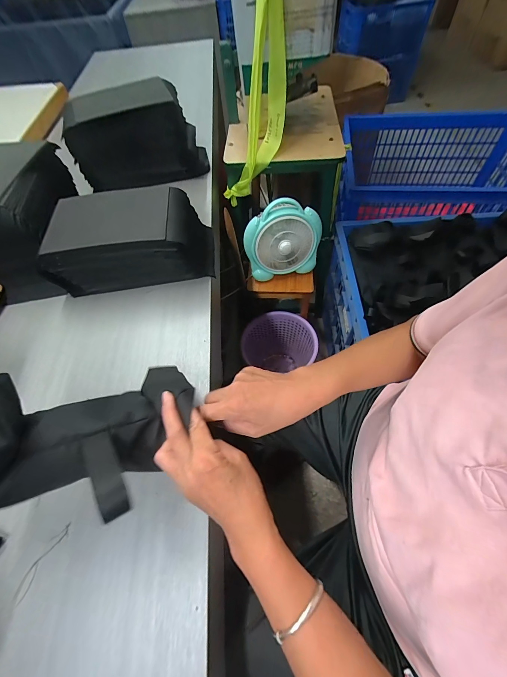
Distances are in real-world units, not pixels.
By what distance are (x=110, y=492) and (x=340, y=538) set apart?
0.377m

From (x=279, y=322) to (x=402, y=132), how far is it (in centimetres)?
119.1

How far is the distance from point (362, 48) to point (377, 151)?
124.0 cm

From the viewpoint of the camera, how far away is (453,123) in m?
1.387

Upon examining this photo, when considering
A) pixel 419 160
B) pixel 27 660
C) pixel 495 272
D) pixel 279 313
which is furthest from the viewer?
pixel 419 160

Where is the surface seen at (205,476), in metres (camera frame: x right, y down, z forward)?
(-0.046, 0.133, 0.274)

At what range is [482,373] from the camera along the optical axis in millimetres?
233

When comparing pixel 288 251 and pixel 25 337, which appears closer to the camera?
pixel 25 337

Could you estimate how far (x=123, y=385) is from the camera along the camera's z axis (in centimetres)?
48.7

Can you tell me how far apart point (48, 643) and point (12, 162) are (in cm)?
77.3

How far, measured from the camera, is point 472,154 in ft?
4.771

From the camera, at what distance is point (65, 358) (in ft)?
1.718

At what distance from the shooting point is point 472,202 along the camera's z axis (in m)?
1.083

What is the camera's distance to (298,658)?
0.248m

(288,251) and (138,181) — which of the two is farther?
(288,251)

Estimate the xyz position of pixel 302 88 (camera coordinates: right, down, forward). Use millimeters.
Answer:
(142, -724, 828)

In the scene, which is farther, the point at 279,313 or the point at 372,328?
the point at 279,313

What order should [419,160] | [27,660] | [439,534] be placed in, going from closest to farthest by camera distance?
[439,534]
[27,660]
[419,160]

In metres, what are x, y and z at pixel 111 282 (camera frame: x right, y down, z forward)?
(-0.285, -0.111, 0.573)

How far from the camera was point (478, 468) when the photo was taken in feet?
0.714

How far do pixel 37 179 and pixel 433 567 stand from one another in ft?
2.775

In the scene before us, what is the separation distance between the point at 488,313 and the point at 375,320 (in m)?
0.544

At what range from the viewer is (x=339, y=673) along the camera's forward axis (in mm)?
241
